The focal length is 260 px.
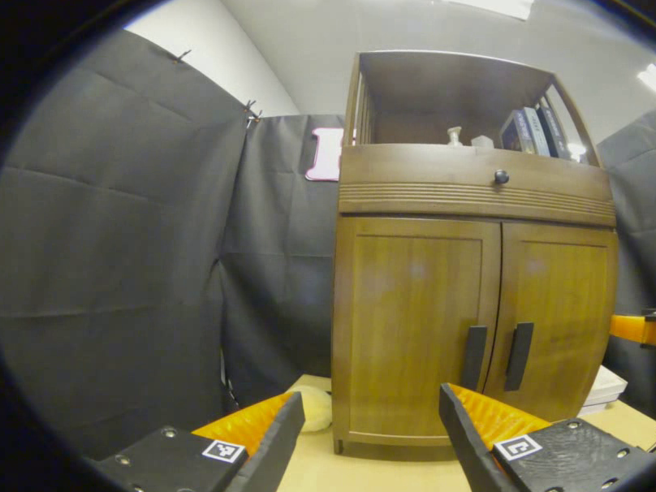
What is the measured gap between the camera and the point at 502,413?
7.7 centimetres

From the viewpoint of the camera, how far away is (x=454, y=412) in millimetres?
95

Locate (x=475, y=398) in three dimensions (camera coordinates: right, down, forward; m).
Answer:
(0.077, 0.094, 0.101)

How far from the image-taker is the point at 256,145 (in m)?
1.057

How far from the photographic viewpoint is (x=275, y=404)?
0.392ft

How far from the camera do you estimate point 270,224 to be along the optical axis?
0.970 m

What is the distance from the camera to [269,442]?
0.079 meters

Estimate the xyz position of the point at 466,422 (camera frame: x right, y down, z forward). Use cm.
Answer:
(6.0, 9.1, 7.9)

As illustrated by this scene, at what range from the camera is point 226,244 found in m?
1.003

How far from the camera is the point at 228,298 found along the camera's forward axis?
38.23 inches

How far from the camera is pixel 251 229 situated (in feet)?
3.238

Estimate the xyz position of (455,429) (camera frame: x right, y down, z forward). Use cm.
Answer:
(5.9, 10.2, 8.5)
